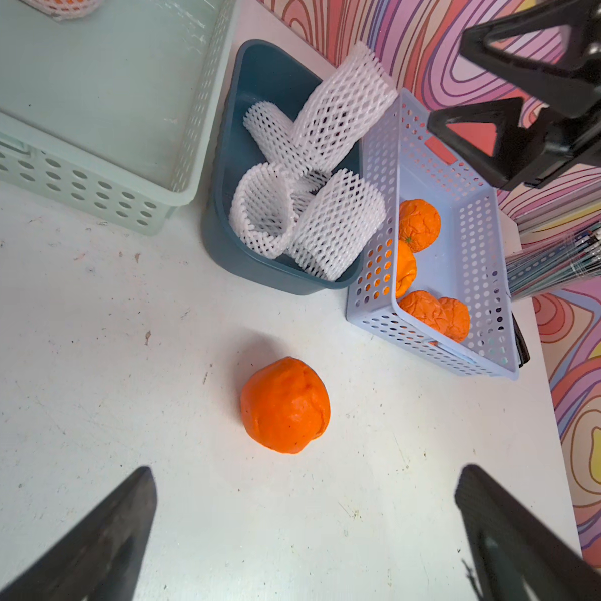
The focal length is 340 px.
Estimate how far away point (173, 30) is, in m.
0.363
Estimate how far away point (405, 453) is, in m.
0.400
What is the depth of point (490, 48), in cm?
19.9
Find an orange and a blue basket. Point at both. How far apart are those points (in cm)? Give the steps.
Orange: pixel (286, 409), depth ≈ 25.7 cm
Blue basket: pixel (463, 264), depth ≈ 58.7 cm
Offset in the image plane ≈ 31.8 cm
Depth offset = 58.7 - 25.7 = 33.0 cm
Straight-line distance = √(offset in the image plane² + depth offset²) = √(31.8² + 33.0²) = 45.8 cm
